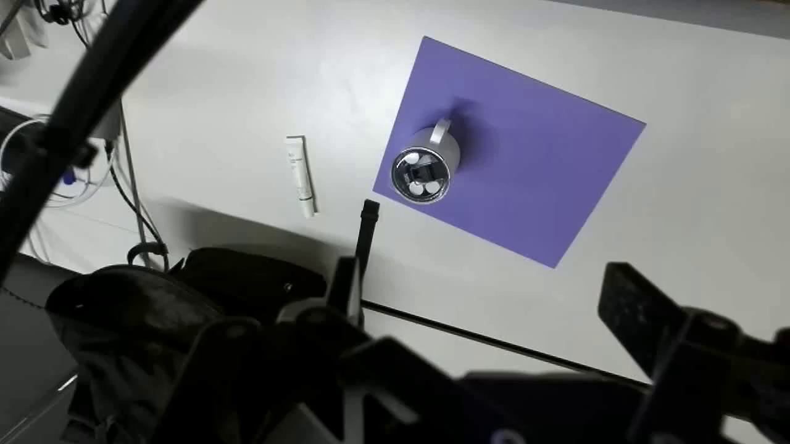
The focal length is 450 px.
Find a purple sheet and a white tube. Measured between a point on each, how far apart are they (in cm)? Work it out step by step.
Purple sheet: pixel (544, 142), depth ≈ 65.5 cm
White tube: pixel (294, 140), depth ≈ 75.7 cm
Gap in the image plane ≈ 38.5 cm
Depth gap = 75.7 − 65.5 = 10.2 cm
Total distance = √(gap in the image plane² + depth gap²) = √(38.5² + 10.2²) = 39.8 cm
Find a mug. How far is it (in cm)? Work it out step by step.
Position in the image: (426, 162)
Edge pixels: (403, 197), (452, 136)
Apparent size = √((452 − 403)² + (197 − 136)²) = 78 px
Real size ≈ 11.4 cm
Distance = focal length × real size / apparent size = 450 × 11.4 / 78 = 65.8 cm
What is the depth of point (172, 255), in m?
0.98
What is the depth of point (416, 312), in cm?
87.2
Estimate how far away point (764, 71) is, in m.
0.55
